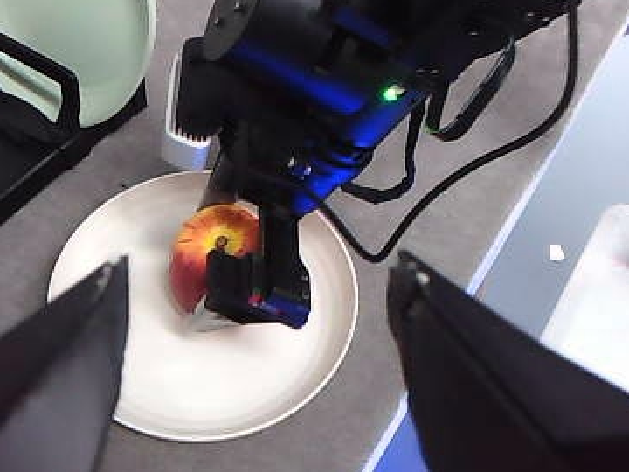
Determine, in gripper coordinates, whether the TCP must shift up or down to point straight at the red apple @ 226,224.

down

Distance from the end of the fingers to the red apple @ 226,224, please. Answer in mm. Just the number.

363

